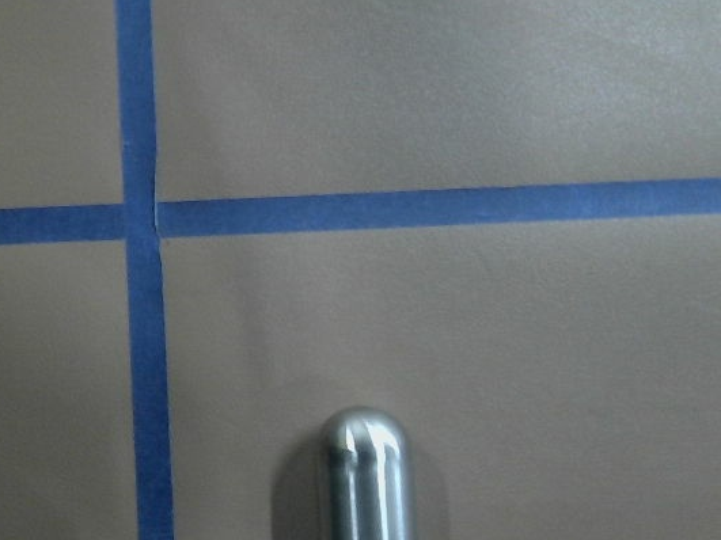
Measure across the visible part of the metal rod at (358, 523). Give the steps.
Physical span ≈ 2.3 cm
Edges: (325, 526), (412, 520)
Span in pixels = √((412 − 325)² + (526 − 520)²) = 87 px
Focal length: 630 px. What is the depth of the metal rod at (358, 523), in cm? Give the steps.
Depth = focal length × physical span / span in pixels = 630 × 2.3 / 87 = 16.7 cm
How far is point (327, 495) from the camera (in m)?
0.165
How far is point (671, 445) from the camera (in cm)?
17.1
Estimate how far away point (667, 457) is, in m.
0.171
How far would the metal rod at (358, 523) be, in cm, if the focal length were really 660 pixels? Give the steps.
Depth = focal length × physical span / span in pixels = 660 × 2.3 / 87 = 17.4 cm
